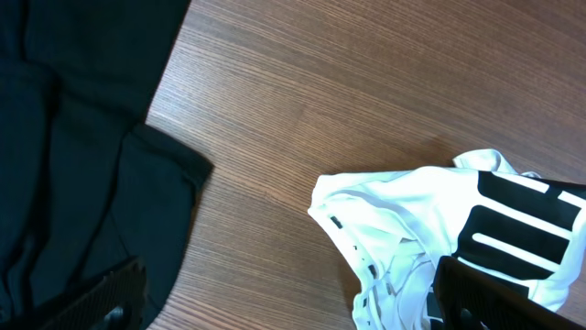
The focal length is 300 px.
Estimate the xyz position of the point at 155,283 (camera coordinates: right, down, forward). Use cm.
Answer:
(-13.3, 11.3, 28.3)

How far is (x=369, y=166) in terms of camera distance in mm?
302

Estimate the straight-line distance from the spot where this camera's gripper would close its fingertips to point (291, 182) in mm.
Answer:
201

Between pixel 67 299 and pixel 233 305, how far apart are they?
260mm

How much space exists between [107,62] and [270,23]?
0.15 m

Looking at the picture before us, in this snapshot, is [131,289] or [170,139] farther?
[170,139]

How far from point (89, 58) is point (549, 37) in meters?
0.46

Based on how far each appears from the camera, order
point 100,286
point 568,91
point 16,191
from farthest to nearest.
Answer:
point 568,91, point 16,191, point 100,286

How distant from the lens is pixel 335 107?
11.57 inches

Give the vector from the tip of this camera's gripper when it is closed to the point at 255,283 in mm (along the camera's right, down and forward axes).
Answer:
(-38, 86, 205)

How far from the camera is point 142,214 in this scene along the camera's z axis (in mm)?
274

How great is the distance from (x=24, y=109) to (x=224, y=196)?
0.18m

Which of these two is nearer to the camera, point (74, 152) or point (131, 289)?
point (131, 289)

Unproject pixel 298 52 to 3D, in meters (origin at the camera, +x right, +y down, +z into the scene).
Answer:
(0.005, -0.109, 0.286)

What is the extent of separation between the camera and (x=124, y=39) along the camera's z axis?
0.26 m

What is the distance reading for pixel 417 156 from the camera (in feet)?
1.00

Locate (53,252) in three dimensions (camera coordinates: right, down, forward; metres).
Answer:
(-0.219, 0.079, 0.268)

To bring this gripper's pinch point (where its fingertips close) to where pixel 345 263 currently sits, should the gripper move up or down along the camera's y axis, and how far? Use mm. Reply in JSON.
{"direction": "down", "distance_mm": 68}

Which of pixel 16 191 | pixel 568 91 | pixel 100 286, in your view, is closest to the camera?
pixel 100 286

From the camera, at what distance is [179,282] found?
293 mm

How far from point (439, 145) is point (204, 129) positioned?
0.782 ft

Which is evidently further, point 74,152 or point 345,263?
point 345,263

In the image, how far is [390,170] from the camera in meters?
0.30

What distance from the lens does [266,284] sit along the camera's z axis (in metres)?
0.30

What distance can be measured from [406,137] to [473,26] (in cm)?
13.3

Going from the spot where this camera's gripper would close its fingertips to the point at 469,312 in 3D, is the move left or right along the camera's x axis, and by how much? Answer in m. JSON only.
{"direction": "right", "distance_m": 0.048}

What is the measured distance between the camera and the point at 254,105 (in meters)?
0.29
